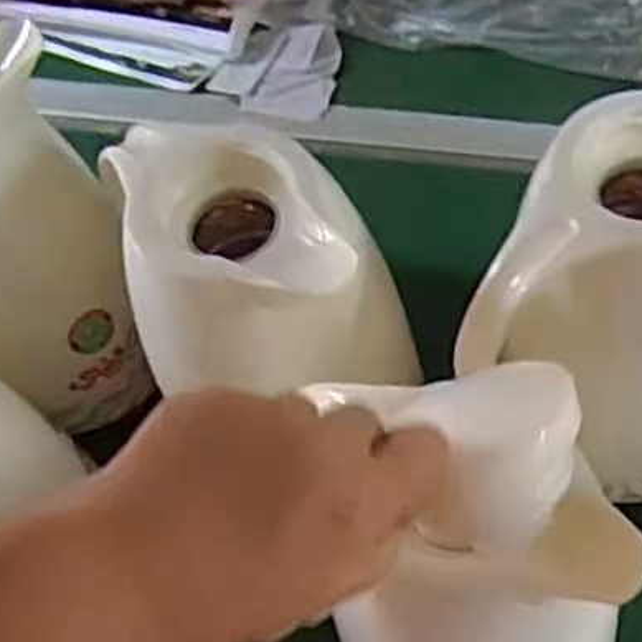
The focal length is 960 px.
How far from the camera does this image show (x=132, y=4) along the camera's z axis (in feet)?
2.987

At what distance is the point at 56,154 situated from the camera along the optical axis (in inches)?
24.17

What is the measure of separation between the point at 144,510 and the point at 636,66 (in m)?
0.675

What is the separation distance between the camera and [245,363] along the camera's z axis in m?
0.513

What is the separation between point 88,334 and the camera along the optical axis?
65.3 cm

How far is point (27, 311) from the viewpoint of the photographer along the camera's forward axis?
628mm

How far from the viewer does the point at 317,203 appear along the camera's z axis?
493mm

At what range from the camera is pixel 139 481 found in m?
0.286

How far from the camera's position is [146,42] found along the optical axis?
36.36 inches

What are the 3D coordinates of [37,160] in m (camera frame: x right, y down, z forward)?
(-0.158, -0.086, 0.604)

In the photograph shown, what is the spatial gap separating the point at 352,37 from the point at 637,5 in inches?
9.61

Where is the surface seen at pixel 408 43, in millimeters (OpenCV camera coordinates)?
(80, -231, 875)

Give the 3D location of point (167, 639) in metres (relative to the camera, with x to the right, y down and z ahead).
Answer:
(-0.046, 0.095, 0.283)

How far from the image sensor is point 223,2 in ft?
2.955

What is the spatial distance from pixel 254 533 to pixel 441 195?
2.455ft
